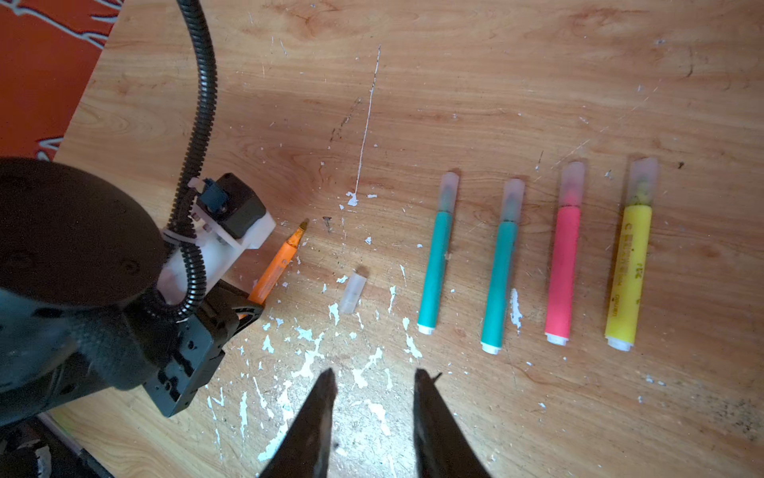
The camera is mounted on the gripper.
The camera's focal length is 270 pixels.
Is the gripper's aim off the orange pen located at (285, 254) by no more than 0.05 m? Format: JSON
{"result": false}
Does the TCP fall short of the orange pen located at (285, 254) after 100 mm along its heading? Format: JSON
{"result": true}
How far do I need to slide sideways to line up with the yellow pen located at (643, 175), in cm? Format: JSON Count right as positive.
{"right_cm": 20.6}
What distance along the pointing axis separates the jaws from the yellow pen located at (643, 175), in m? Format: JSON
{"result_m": 0.133}
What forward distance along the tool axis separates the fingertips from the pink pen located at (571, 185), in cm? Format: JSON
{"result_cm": 14.4}
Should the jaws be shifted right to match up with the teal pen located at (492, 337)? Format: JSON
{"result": true}
